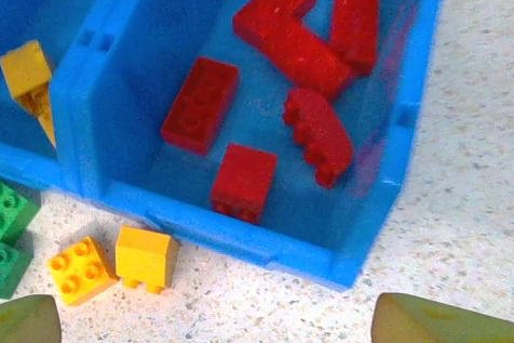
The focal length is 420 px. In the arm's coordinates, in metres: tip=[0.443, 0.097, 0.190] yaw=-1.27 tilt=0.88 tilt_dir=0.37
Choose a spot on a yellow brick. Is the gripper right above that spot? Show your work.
Yellow brick: at (81, 271)
Where the gripper would land: (241, 335)
Offset right in the image ~ -0.097 m
Offset up in the image ~ 0.037 m
Image right, in the arm's axes = (cos(yaw), sin(yaw)) = (cos(-1.27), sin(-1.27)) = (0.296, -0.955)
Image up, in the arm's axes = (-sin(yaw), cos(yaw)) = (0.955, 0.296)
Move = offset right * image right + offset up * image up = -0.097 * (0.296, -0.955) + 0.037 * (0.955, 0.296) = (0.007, 0.104) m
Goal = tip + move = (0.443, 0.097) + (0.007, 0.104) = (0.450, 0.201) m
Length of the move = sqrt(0.007**2 + 0.104**2) = 0.104 m
Lined up (within 0.02 m)? 0.104 >= 0.02, so no
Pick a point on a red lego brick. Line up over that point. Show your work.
Red lego brick: at (203, 101)
Where the gripper would land: (241, 335)
Offset right in the image ~ -0.019 m
Offset up in the image ~ 0.147 m
Image right, in the arm's axes = (cos(yaw), sin(yaw)) = (cos(-1.27), sin(-1.27)) = (0.296, -0.955)
Image up, in the arm's axes = (-sin(yaw), cos(yaw)) = (0.955, 0.296)
Move = offset right * image right + offset up * image up = -0.019 * (0.296, -0.955) + 0.147 * (0.955, 0.296) = (0.135, 0.062) m
Goal = tip + move = (0.443, 0.097) + (0.135, 0.062) = (0.578, 0.159) m
Length of the move = sqrt(0.135**2 + 0.062**2) = 0.149 m
Lined up before the move (within 0.02 m)? 0.149 >= 0.02, so no
